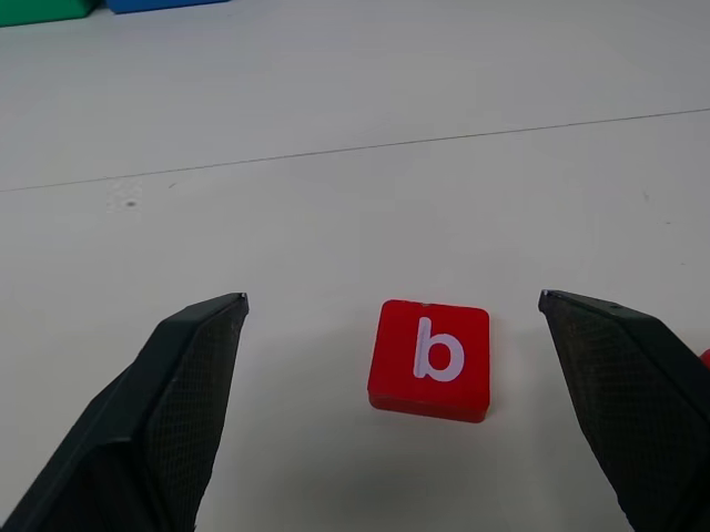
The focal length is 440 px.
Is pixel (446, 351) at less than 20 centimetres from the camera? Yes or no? yes
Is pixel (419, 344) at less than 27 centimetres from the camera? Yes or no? yes
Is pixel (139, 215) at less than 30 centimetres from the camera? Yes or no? yes
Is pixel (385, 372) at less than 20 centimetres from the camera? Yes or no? yes
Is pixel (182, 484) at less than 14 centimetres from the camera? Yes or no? yes
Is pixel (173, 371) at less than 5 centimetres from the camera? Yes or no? no
